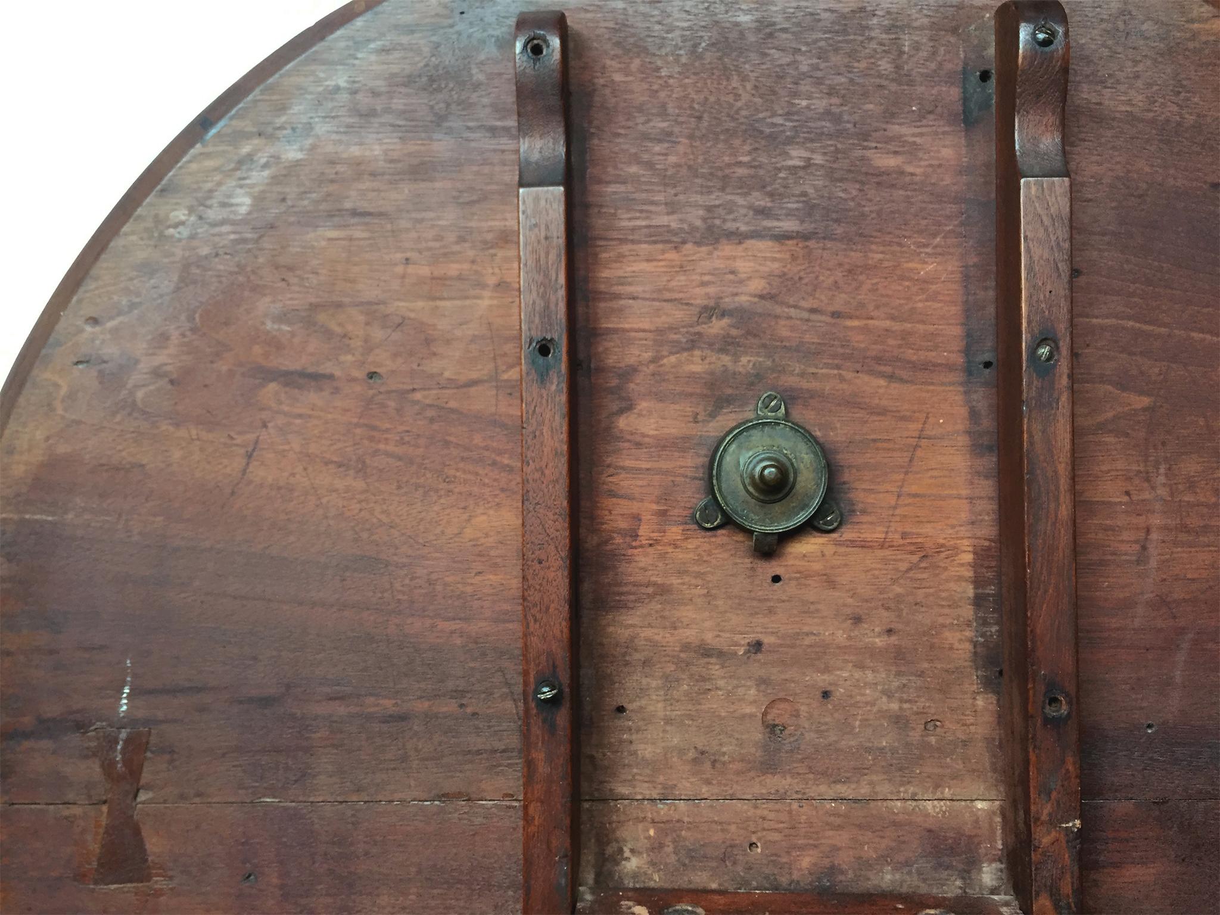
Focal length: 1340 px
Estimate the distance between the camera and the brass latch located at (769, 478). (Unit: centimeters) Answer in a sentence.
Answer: The depth is 56 cm.
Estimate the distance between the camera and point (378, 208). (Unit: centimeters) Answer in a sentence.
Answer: The depth is 59 cm.
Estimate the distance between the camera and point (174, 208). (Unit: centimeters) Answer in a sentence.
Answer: The depth is 60 cm.
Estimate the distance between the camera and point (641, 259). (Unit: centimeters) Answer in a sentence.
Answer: The depth is 59 cm.
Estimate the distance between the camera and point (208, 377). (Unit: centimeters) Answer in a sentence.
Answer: The depth is 59 cm.
